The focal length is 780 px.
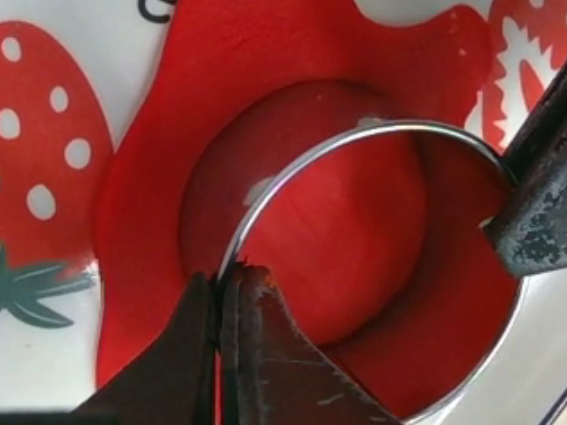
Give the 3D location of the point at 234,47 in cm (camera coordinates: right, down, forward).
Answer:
(-1.0, -3.4, 15.9)

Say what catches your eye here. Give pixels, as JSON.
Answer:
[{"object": "metal ring", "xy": [363, 131]}]

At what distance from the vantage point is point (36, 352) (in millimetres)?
166

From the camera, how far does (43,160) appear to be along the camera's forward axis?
6.00 inches

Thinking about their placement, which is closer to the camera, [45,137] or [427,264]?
[45,137]

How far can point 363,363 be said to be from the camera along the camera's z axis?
18.1 cm

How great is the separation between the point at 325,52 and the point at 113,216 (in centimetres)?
5.8

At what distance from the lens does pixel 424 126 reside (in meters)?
0.150

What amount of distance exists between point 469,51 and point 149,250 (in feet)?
0.289

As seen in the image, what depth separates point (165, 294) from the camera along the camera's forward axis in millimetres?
173

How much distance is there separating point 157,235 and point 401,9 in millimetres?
74

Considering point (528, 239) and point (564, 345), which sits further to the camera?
point (564, 345)

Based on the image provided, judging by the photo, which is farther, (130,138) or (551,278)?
(551,278)

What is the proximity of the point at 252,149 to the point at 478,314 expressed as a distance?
6.0 cm

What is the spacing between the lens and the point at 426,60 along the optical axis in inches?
7.11

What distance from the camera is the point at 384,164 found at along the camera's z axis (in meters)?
0.179

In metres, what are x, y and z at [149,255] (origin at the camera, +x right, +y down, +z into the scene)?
(-0.029, 0.009, 0.169)

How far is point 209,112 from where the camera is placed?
163 mm
